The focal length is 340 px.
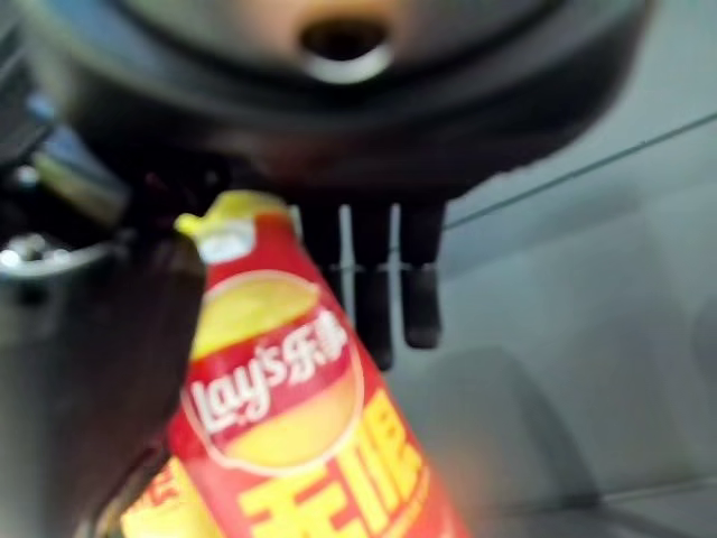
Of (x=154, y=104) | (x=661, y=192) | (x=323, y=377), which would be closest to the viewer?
(x=154, y=104)

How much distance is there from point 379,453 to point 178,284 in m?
0.068

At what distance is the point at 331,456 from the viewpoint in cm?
8.8

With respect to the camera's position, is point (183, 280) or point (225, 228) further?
point (225, 228)

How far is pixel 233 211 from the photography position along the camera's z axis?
9.6cm

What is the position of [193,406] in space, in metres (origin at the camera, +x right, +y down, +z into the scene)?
(-0.043, 0.033, 0.089)

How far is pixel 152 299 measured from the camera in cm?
6.8

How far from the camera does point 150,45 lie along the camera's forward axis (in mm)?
42

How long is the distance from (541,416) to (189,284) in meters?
0.265

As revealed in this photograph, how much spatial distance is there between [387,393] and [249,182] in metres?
0.075

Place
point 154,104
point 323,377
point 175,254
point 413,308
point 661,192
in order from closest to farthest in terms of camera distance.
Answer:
point 154,104 < point 175,254 < point 323,377 < point 413,308 < point 661,192

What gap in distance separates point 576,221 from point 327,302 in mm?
222

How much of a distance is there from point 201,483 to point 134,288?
0.185 ft

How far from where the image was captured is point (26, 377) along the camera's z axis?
0.055m

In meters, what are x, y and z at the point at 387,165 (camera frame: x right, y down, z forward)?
(0.006, -0.022, 0.065)

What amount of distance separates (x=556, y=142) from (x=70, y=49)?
0.077m

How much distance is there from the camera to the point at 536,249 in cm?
25.0

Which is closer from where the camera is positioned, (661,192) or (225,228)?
(225,228)

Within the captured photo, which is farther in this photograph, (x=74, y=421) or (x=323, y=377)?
(x=323, y=377)

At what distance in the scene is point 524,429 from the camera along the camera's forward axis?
0.253 meters

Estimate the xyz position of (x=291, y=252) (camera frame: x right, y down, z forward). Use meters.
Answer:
(-0.020, -0.008, 0.101)

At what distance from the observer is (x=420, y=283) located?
0.130 metres

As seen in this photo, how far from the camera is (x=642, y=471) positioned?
0.744 ft
